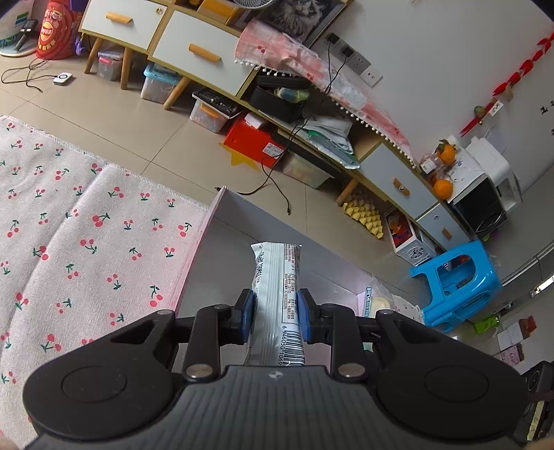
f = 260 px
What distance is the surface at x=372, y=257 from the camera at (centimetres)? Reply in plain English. The surface at x=372, y=257 appears at a camera distance of 113.4 cm.
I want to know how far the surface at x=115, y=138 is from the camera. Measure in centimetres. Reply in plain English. The camera is separated from the surface at x=115, y=138 by 66.1 cm.
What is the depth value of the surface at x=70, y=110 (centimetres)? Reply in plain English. In this image, the depth of the surface at x=70, y=110 is roughly 58.9 cm.
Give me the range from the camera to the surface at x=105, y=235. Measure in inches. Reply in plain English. Looking through the camera, the surface at x=105, y=235 is about 7.6 in away.
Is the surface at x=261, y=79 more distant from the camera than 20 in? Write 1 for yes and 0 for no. 1
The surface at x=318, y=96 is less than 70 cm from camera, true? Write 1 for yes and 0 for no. 0
